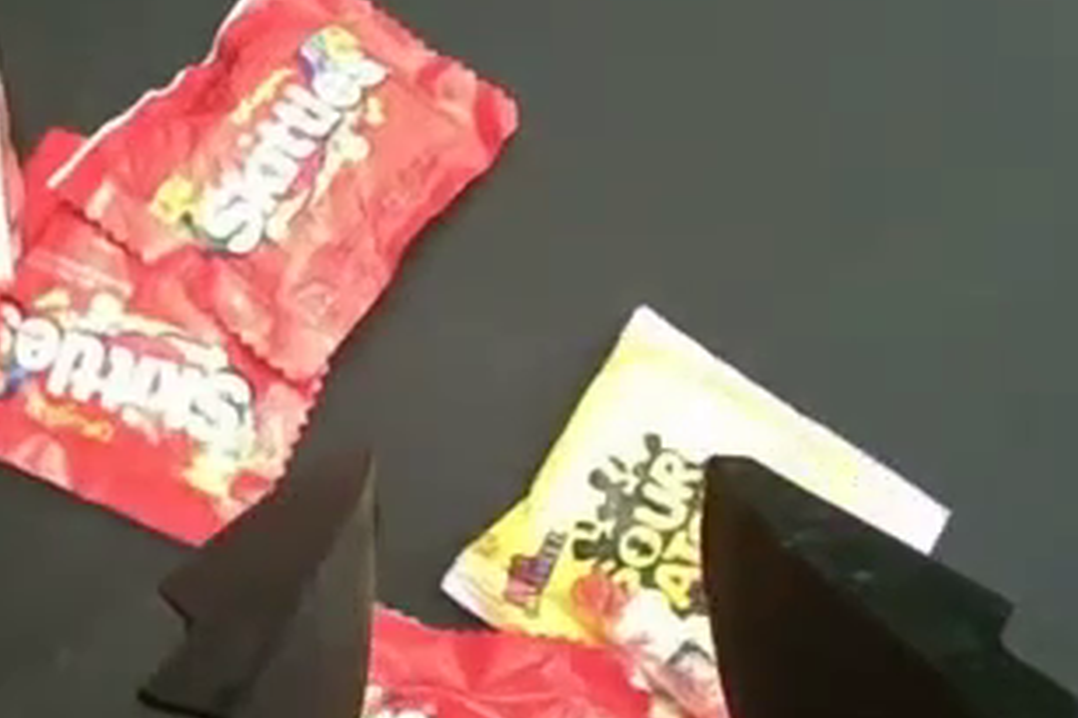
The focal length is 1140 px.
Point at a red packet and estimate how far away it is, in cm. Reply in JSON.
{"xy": [309, 141], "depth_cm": 25.1}
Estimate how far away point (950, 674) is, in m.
0.064
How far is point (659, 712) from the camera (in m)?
0.223
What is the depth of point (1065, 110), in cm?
27.6
